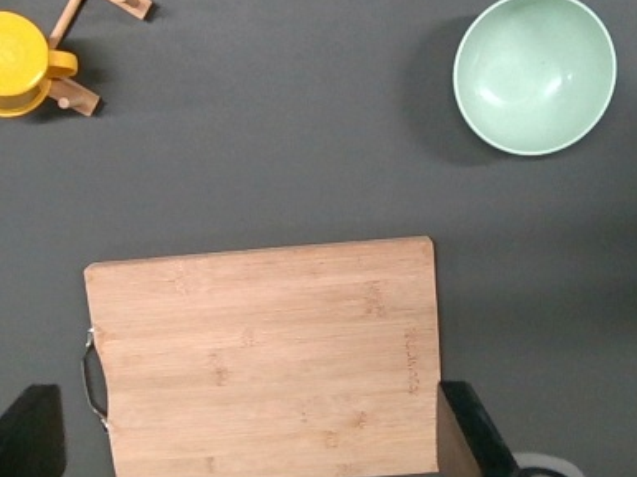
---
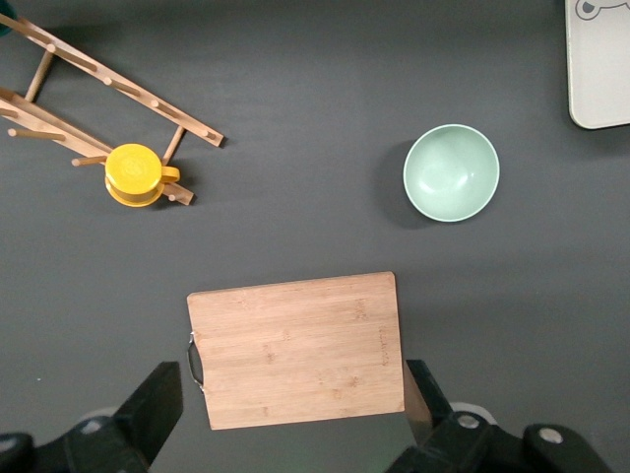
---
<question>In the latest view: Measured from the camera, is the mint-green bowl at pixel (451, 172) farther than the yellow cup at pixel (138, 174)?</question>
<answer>yes</answer>
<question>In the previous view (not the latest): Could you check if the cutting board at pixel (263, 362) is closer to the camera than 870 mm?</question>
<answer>yes</answer>
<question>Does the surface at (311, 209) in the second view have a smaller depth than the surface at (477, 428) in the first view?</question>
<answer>no</answer>
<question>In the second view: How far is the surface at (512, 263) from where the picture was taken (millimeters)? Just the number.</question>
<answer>608</answer>
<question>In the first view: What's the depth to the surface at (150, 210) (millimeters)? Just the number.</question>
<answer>604</answer>
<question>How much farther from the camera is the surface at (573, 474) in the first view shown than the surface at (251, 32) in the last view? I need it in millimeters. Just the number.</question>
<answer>122</answer>
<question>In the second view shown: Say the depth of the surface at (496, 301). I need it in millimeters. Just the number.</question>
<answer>618</answer>
